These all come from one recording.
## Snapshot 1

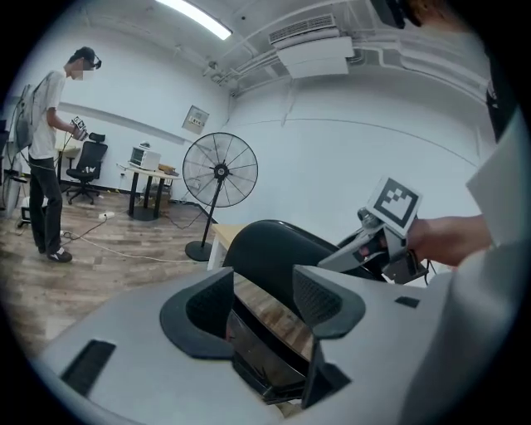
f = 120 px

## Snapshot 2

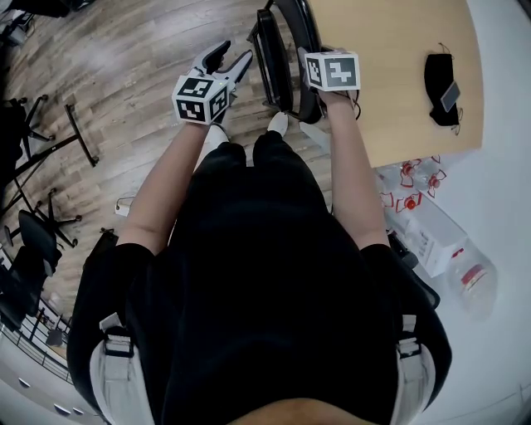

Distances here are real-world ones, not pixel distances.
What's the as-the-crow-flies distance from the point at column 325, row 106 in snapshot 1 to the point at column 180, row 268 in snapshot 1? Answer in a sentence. A string stretched from the point at column 325, row 106 in snapshot 1 to the point at column 180, row 268 in snapshot 1 would measure 266 centimetres.
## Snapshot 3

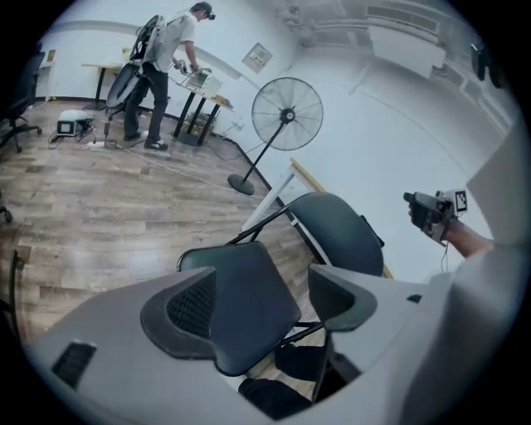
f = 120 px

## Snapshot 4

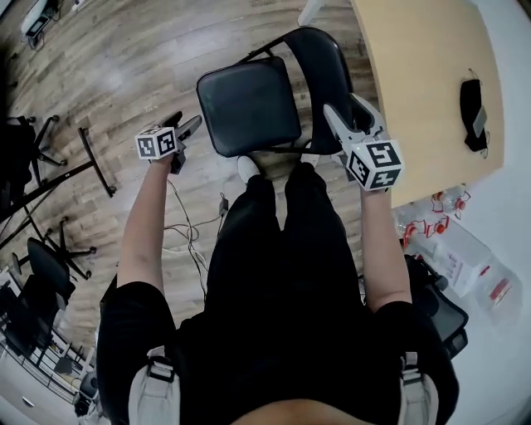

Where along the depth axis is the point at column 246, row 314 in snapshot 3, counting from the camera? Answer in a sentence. The picture puts the point at column 246, row 314 in snapshot 3 at a depth of 31 centimetres.
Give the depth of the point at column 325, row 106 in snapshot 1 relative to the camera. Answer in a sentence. The z-distance from the camera to the point at column 325, row 106 in snapshot 1 is 132 centimetres.
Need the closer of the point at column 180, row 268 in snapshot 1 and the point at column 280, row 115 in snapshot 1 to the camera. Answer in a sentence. Of the two, the point at column 180, row 268 in snapshot 1 and the point at column 280, row 115 in snapshot 1, the one nearest the camera is the point at column 180, row 268 in snapshot 1.
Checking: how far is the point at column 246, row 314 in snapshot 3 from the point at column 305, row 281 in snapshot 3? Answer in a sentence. As the crow flies, the point at column 246, row 314 in snapshot 3 to the point at column 305, row 281 in snapshot 3 is 107 centimetres.
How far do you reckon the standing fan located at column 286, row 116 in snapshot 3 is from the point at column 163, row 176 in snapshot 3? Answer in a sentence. The segment joining the standing fan located at column 286, row 116 in snapshot 3 and the point at column 163, row 176 in snapshot 3 has a length of 135 centimetres.
